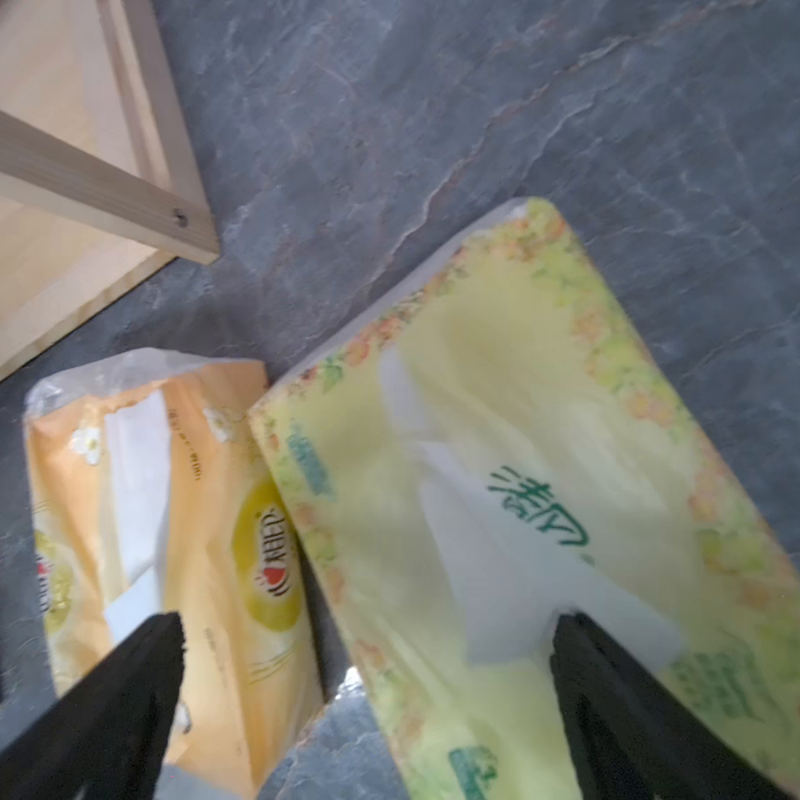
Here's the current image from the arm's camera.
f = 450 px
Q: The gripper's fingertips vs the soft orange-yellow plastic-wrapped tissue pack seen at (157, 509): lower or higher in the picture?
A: lower
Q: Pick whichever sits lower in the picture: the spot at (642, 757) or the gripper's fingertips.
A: the spot at (642, 757)
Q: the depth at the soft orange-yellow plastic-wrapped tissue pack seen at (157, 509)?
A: ~13.9 cm
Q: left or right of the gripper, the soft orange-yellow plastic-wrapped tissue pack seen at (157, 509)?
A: left
